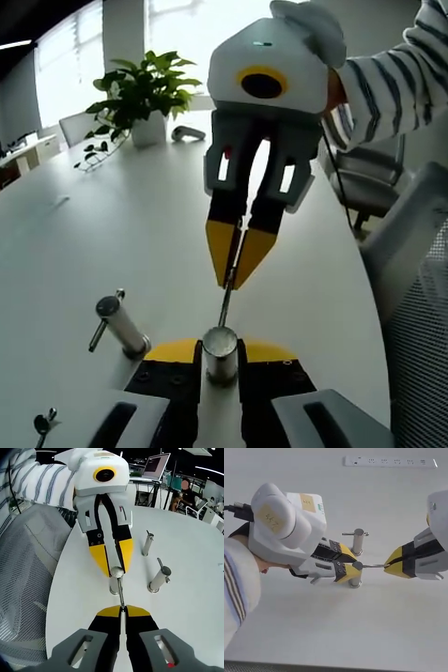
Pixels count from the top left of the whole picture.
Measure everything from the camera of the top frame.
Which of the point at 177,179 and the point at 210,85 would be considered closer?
the point at 210,85

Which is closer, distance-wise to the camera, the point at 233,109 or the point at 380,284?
the point at 233,109

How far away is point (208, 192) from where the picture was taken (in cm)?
16.3

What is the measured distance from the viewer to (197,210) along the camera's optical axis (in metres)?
0.356

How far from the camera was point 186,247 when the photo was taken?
282 mm

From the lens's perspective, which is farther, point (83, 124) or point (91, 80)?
point (91, 80)

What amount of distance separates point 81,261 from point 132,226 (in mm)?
96

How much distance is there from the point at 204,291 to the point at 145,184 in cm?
31.0

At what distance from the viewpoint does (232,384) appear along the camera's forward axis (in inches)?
5.61

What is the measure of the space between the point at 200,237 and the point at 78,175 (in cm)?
49.6

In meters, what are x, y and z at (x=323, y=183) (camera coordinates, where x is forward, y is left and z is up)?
(0.450, -0.213, 0.090)

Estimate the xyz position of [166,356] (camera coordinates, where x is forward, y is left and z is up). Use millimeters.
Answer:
(82, 24, -56)

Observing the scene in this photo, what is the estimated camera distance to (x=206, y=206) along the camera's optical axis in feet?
1.198

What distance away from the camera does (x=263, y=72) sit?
99 millimetres

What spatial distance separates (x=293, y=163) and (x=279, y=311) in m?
0.135

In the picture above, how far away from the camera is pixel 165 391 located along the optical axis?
0.195 ft

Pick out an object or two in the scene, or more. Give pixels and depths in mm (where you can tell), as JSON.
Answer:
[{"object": "cotter pin", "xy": [226, 298]}, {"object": "potted plant", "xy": [145, 91], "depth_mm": 632}]

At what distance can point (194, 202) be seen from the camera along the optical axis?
379mm
